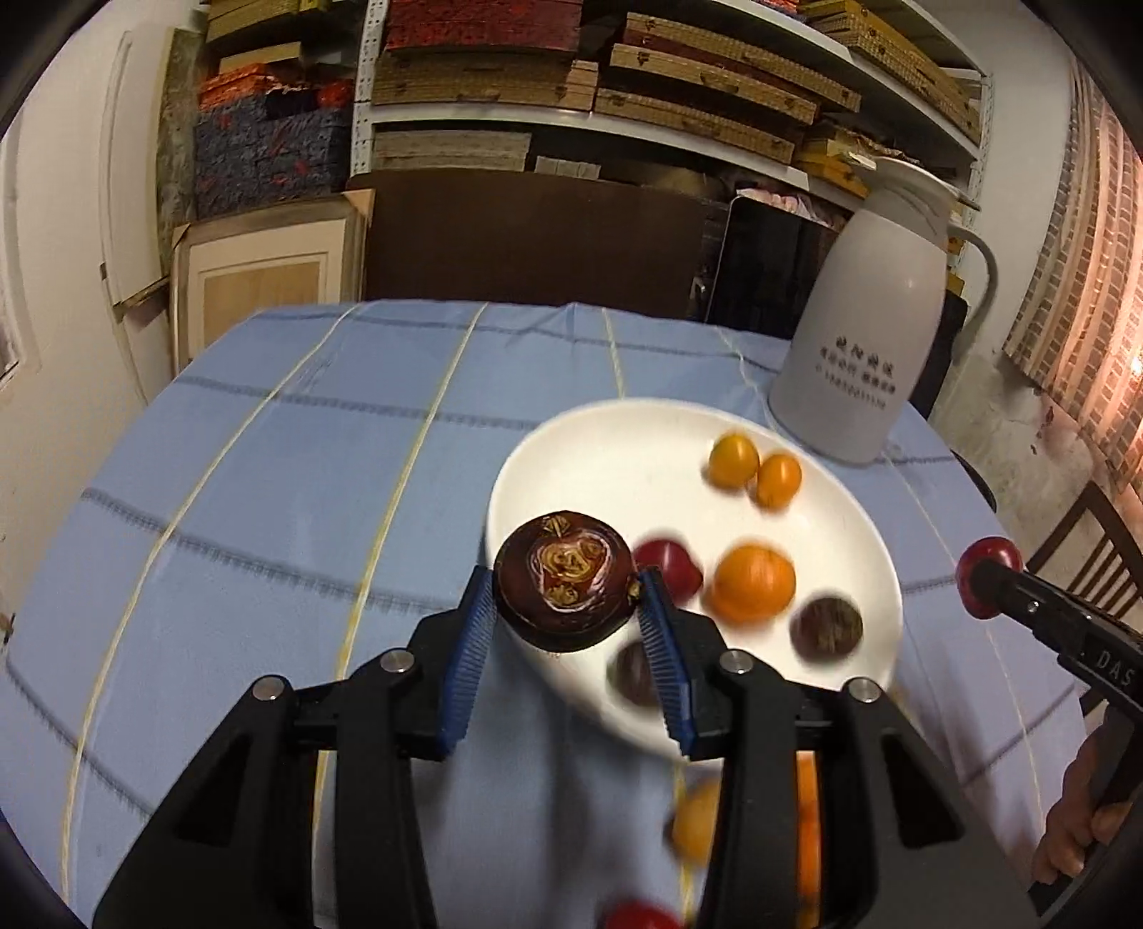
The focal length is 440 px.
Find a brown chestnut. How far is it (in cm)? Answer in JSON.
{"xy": [565, 585], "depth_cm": 10.9}
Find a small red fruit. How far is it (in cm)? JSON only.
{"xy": [669, 556], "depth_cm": 20.1}
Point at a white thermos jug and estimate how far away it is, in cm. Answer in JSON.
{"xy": [863, 340], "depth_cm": 30.9}
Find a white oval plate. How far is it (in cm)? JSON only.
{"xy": [625, 462], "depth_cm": 30.5}
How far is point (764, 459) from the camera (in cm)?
29.4
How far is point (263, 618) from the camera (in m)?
0.184
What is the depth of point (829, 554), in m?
0.265
